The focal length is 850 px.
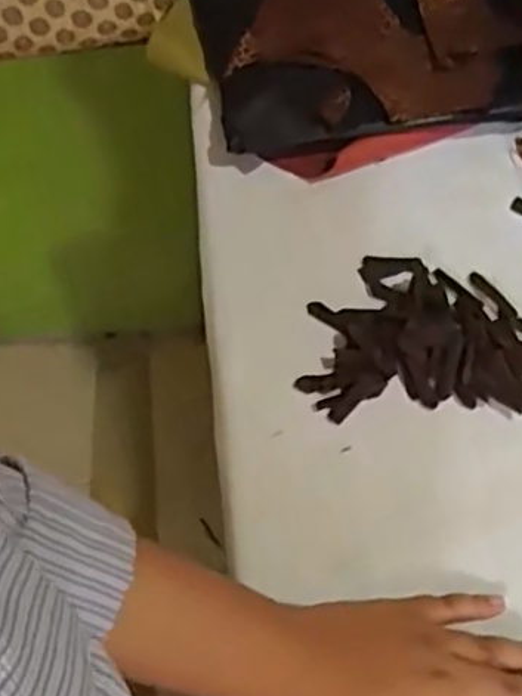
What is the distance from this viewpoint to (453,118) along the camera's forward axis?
1.959 ft

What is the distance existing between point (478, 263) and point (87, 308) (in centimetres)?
86.8

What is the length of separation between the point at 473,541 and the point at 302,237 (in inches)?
8.93

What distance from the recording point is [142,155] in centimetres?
100.5

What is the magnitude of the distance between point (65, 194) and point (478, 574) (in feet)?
2.490

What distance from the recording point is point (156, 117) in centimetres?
92.3

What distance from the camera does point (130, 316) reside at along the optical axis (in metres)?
1.381

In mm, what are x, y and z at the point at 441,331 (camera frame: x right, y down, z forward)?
(110, -12, 526)

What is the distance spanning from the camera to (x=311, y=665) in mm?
428

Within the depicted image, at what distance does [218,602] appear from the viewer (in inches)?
16.49

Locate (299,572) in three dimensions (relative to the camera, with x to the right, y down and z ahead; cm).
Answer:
(2.0, 11.9, 47.7)

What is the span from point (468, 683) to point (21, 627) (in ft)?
0.922

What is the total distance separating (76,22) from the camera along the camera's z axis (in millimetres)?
694

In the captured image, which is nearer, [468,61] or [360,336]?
[360,336]

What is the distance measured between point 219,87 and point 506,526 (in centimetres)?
35.9

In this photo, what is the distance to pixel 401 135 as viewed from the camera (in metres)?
0.605

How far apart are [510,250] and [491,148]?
87 mm

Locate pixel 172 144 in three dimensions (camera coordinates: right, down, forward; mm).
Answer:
(-106, -246, 992)

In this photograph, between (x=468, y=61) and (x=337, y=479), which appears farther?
(x=468, y=61)

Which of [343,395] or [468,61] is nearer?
[343,395]

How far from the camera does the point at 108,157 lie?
99.2cm
